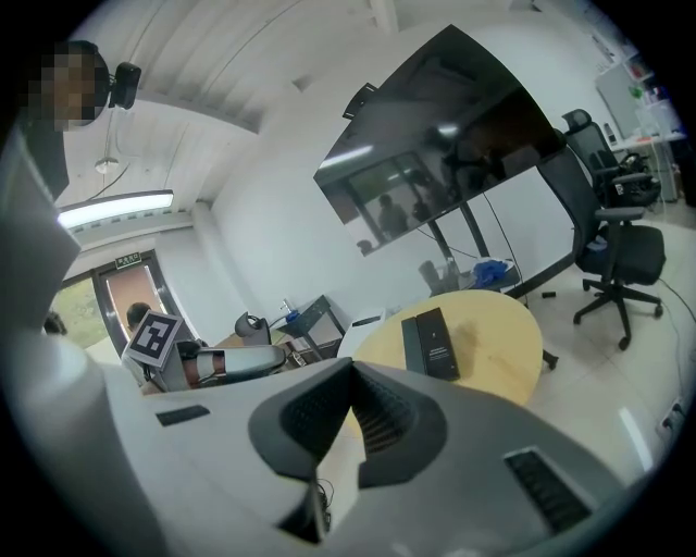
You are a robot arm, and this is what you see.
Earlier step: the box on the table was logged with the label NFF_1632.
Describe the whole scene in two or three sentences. A fisheye view shows a bright room with white walls, a large screen on a stand and a light wooden table with a dark box on it. Black office chairs stand on the right, while people and a doorway are visible on the left. The jaws of a gripper reach in from the bottom of the view.
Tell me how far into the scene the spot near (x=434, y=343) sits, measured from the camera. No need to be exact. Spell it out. thirty-three centimetres
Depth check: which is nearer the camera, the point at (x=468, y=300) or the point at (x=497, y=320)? the point at (x=497, y=320)
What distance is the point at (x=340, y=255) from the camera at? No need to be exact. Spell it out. one hundred thirty-eight centimetres
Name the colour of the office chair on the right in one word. Black
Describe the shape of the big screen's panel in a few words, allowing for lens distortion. A wide rectangle
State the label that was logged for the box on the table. NFF_1632
